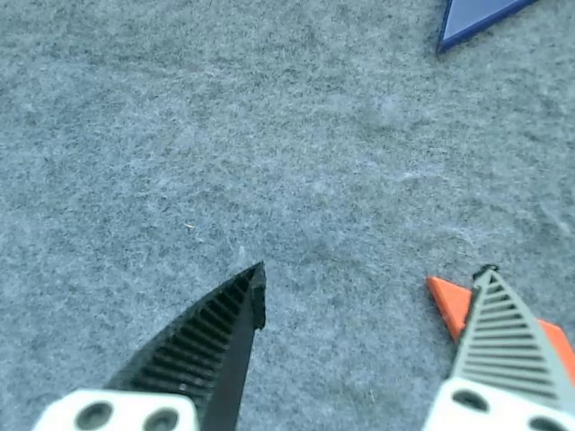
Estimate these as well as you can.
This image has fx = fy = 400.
Q1. What's the camera's distance to the orange parallelogram at (448, 299)? No need to be exact.
A1. 0.15 meters

Q2. Checking: how far is the spot at (376, 199) from my camera right now? No need to be exact.
A2. 0.17 meters

Q3. Say the depth of the spot at (268, 149). No need to be exact.
A3. 0.18 meters

Q4. The spot at (119, 151) — depth? No need to be exact.
A4. 0.19 meters

Q5. Camera distance of the spot at (240, 89)? No need to be exact.
A5. 0.19 meters

Q6. What distance separates the spot at (292, 101) from the camera? No need to be exact.
A6. 0.19 meters

Q7. Distance of the spot at (377, 332) from the lens? No need to be exact.
A7. 0.16 meters

Q8. Camera distance of the spot at (374, 403)? No need to be exact.
A8. 0.15 meters

